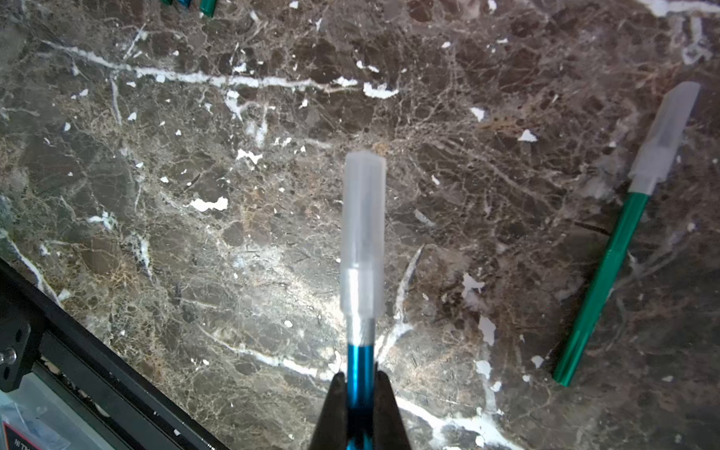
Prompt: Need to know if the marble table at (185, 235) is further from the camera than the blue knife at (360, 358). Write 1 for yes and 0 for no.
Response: 1

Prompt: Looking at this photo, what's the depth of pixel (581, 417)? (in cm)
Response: Roughly 13.8 cm.

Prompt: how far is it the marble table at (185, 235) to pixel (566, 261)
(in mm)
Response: Roughly 241 mm.

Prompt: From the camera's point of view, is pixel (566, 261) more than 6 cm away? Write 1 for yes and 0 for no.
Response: 1

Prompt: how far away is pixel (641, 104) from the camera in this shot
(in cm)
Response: Roughly 13.4 cm.

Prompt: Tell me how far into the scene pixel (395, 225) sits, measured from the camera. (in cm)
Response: Roughly 15.9 cm.

